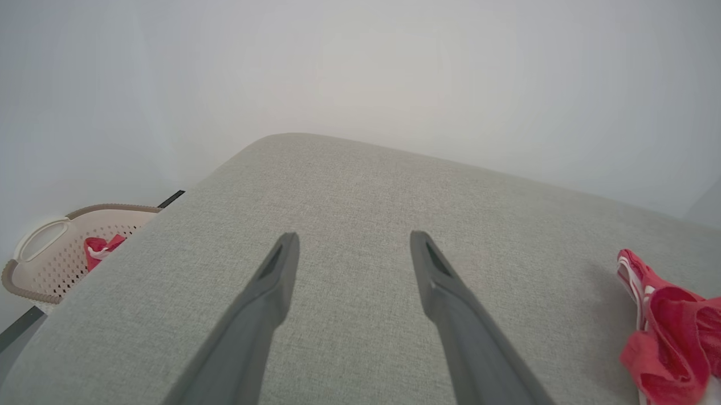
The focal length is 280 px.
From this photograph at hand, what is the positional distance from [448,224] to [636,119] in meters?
0.548

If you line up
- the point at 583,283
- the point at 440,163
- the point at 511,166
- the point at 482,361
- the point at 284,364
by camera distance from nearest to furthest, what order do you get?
the point at 482,361
the point at 284,364
the point at 583,283
the point at 440,163
the point at 511,166

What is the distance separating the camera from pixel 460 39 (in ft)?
1.719

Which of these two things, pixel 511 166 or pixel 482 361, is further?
pixel 511 166

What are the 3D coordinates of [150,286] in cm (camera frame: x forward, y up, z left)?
(23.1, -7.0, 17.6)

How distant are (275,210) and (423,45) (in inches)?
17.50

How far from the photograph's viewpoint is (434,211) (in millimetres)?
346

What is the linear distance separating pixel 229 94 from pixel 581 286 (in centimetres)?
75.4

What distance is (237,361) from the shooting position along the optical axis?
6.1 centimetres

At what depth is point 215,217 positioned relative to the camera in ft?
1.004

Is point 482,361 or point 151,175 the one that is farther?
point 151,175

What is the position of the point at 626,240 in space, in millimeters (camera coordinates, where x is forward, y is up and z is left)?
(344, -48, -333)

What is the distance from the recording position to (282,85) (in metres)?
0.636

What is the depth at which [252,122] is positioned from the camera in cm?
70.6

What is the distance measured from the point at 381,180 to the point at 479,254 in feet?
0.528

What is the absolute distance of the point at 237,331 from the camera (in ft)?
0.219

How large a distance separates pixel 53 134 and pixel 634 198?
4.176 ft

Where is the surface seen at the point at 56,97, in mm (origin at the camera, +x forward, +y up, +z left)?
(510, 208, 599)

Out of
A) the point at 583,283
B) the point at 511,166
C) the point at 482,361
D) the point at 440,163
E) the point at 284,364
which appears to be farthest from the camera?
the point at 511,166

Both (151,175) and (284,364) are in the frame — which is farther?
(151,175)

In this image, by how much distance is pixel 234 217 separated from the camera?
30.6 centimetres

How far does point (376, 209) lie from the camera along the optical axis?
33.7cm

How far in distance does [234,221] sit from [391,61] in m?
0.454
